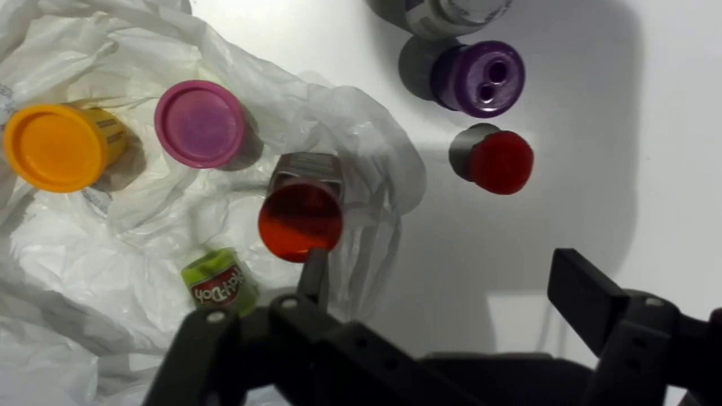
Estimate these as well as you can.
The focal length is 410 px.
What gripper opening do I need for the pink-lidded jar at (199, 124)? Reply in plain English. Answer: Maybe 0.051 m.
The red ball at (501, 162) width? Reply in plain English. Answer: That'd be about 0.043 m.
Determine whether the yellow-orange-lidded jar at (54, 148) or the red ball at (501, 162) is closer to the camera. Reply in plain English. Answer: The yellow-orange-lidded jar is in front.
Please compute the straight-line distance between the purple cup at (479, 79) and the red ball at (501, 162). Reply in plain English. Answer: I'd say 0.066 m.
